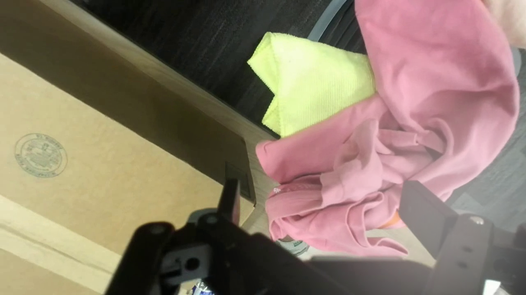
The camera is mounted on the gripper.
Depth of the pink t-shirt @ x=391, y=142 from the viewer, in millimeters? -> 231
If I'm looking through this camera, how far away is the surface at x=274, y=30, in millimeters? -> 1261
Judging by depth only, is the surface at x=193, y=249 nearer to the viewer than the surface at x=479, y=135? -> yep
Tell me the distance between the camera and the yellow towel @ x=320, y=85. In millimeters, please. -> 226
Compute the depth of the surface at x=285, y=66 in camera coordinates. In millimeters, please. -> 223
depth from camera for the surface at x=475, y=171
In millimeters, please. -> 214
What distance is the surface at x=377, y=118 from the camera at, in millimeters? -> 227
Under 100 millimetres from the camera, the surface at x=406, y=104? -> nope
